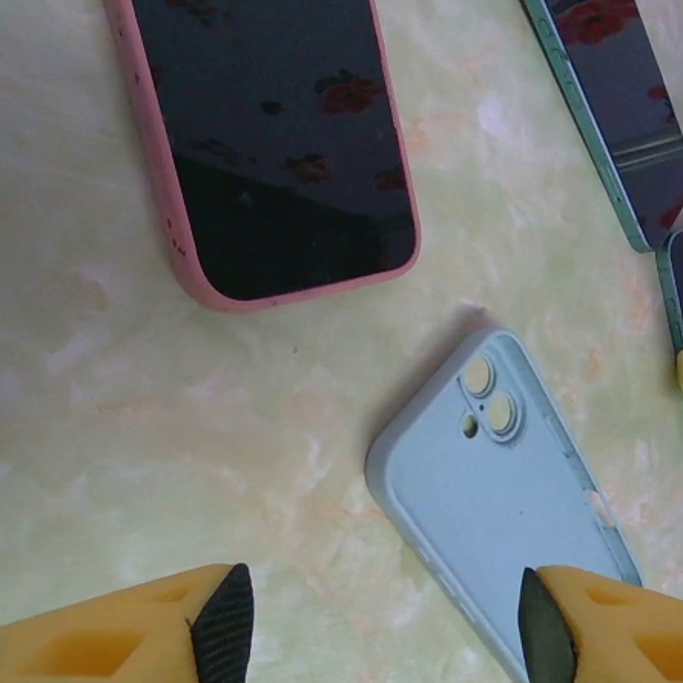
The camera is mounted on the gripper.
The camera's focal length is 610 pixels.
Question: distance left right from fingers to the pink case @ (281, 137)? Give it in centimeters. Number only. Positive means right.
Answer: -2.8

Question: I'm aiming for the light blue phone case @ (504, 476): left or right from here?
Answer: right

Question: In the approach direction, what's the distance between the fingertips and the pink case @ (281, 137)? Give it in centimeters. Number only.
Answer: 9.2

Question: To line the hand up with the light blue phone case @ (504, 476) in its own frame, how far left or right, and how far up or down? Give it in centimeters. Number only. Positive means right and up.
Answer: [4.0, -6.4]

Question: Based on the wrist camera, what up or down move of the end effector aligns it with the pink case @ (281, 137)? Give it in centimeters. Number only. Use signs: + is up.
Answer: 4.9

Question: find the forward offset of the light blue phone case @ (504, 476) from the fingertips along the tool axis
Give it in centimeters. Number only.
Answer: 9.9

